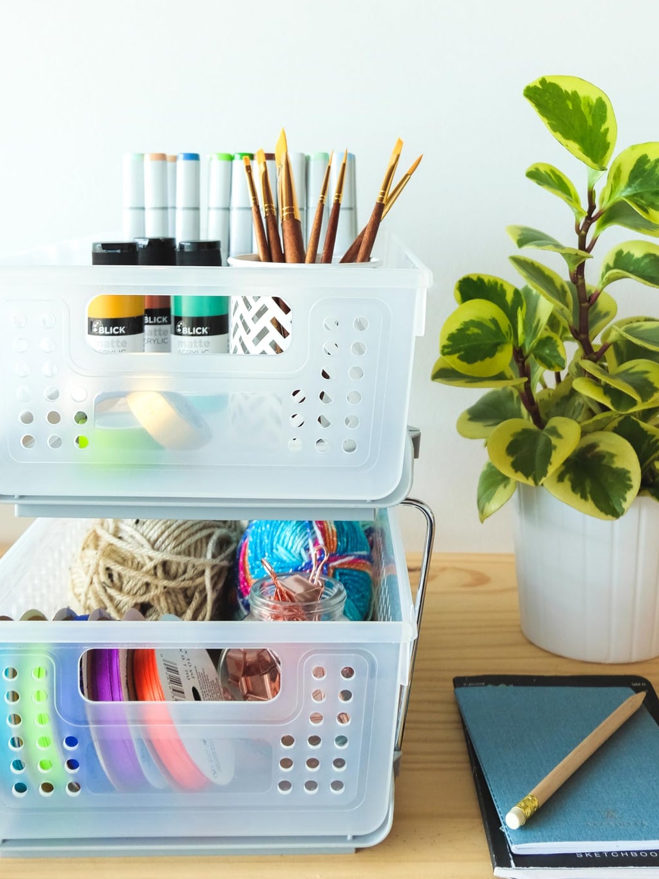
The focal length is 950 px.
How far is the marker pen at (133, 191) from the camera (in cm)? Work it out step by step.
Edges: (134, 153), (133, 239)
Real size across the line of sight ≈ 6.5 cm
Size in pixels = sqrt((134 - 133)^2 + (239 - 153)^2) = 86 px
Distance = focal length * real size / size in pixels = 950 * 6.5 / 86 = 71.8 cm
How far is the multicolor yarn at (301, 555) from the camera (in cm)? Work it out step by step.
Edges: (234, 571), (372, 571)
Real size across the line of sight ≈ 9.5 cm
Size in pixels = 372 - 234 = 138 px
Distance = focal length * real size / size in pixels = 950 * 9.5 / 138 = 65.4 cm
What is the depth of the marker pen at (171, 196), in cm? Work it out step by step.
Edges: (171, 154), (171, 237)
Real size across the line of sight ≈ 6.1 cm
Size in pixels = 237 - 154 = 83 px
Distance = focal length * real size / size in pixels = 950 * 6.1 / 83 = 69.8 cm
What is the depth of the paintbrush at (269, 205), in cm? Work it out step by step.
Edges: (264, 152), (274, 262)
Real size across the line of sight ≈ 7.4 cm
Size in pixels = sqrt((274 - 264)^2 + (262 - 152)^2) = 110 px
Distance = focal length * real size / size in pixels = 950 * 7.4 / 110 = 63.9 cm
